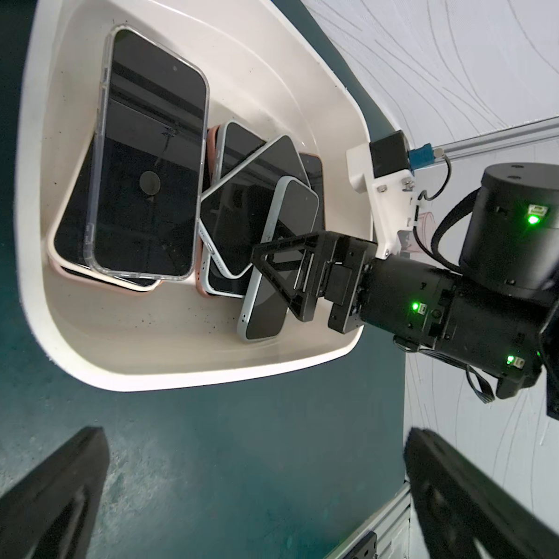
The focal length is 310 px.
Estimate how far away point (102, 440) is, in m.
0.093
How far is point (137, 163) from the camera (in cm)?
21.4
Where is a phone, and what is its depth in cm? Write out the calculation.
Location: (139, 241)
Edge pixels: (136, 277), (160, 46)
Size in the image = sqrt((160 - 136)^2 + (277 - 46)^2) = 232 px
True size: about 15.4 cm
Distance = focal length * true size / size in the image = 310 * 15.4 / 232 = 20.6 cm
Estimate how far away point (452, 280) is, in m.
0.192
